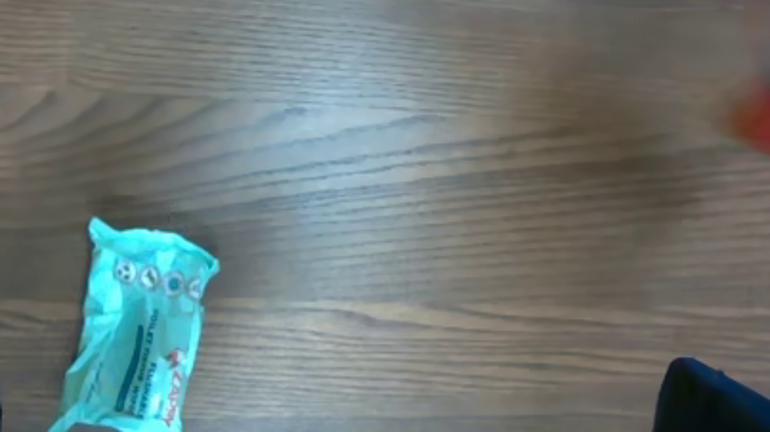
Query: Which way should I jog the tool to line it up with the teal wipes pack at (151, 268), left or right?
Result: Left.
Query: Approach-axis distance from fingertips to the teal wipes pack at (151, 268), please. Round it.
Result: 22 cm forward.
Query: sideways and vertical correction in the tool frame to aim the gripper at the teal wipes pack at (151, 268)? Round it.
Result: 9 cm left, 13 cm down.
